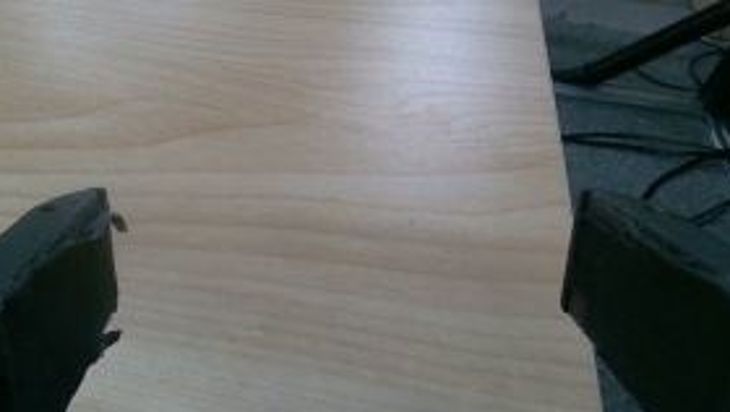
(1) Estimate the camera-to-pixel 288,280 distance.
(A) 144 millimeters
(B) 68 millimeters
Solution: (A)
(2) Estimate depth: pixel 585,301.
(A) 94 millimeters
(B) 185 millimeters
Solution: (A)
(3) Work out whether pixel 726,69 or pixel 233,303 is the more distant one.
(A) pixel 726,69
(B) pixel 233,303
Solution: (A)
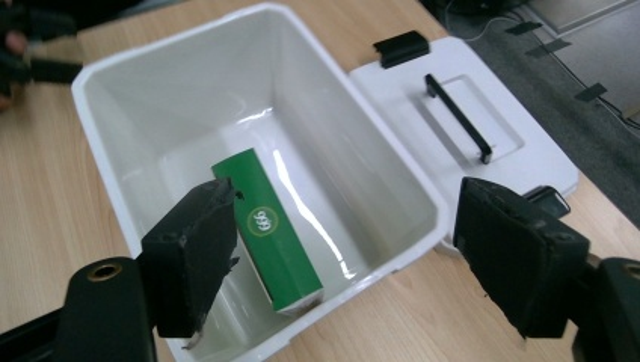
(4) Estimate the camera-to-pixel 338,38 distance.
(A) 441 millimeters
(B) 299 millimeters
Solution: (A)
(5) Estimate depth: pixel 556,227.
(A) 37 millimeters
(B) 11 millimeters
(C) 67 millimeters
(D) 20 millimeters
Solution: (C)
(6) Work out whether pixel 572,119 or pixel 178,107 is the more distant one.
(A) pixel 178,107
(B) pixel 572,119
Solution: (B)
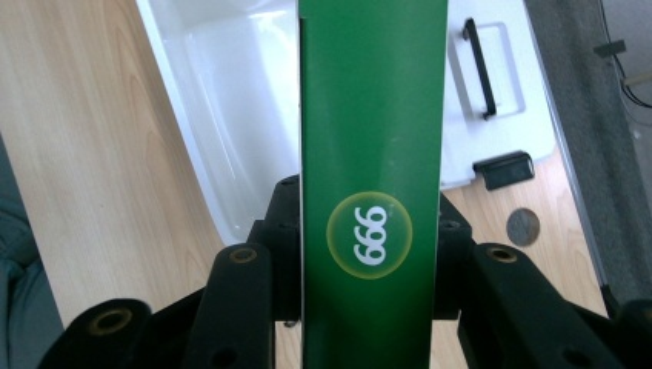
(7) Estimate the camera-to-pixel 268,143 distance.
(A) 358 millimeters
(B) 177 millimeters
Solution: (A)
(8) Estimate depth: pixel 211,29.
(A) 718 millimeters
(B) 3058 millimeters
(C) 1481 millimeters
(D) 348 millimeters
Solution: (D)
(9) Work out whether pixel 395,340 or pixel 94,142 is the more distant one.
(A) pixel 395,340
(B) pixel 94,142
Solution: (B)
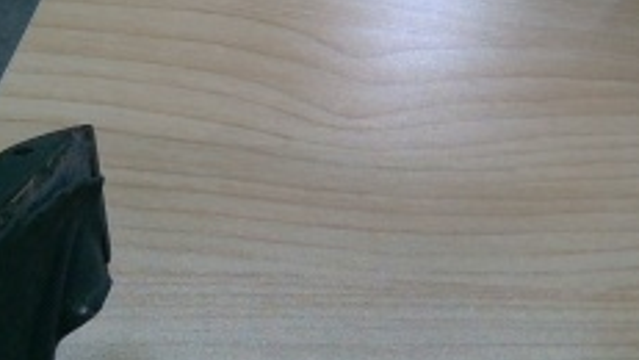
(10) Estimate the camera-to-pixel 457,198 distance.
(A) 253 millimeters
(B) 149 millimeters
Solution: (B)
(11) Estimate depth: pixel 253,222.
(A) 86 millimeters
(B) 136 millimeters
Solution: (B)
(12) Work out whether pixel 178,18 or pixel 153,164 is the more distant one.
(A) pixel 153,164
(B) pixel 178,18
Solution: (B)
